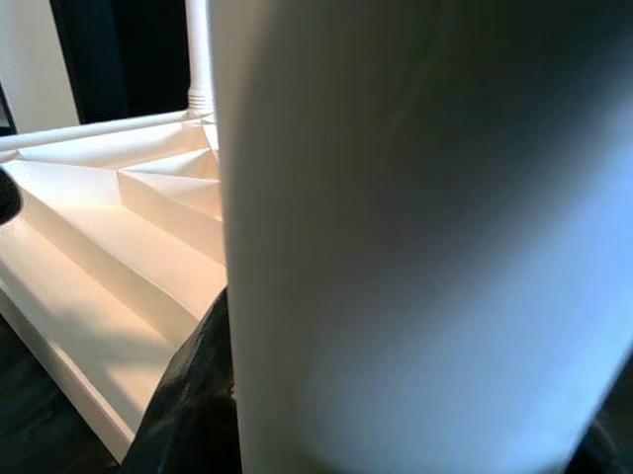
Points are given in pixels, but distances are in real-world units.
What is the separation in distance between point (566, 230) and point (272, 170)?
0.132ft

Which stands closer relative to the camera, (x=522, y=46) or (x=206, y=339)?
(x=522, y=46)

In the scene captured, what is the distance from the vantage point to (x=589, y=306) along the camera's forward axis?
0.06m

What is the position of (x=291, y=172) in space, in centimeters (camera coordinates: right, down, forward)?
(-0.3, -0.8, 5.5)

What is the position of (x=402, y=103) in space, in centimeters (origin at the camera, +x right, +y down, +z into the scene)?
(1.0, -1.6, 4.8)

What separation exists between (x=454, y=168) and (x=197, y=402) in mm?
50

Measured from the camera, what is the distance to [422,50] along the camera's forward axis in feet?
0.15

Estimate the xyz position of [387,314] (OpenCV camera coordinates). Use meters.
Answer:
(0.010, 0.012, 0.056)

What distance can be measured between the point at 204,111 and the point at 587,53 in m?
0.47

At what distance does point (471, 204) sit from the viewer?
0.166 feet

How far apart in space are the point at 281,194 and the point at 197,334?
3.3cm

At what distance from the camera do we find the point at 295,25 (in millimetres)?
48

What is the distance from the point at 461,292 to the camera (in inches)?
2.15

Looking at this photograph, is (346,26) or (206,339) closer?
(346,26)

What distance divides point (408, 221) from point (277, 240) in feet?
0.06

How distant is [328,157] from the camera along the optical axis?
0.05 m

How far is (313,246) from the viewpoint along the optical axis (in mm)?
57

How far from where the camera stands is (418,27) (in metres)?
0.04

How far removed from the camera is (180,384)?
62 millimetres
